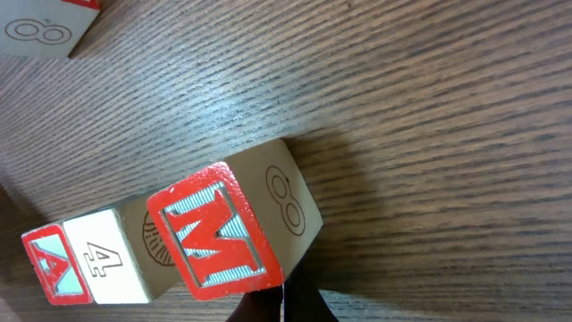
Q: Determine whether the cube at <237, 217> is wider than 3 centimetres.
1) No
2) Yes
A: 2
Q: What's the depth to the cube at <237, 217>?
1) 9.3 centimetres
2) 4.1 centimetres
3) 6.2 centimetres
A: 3
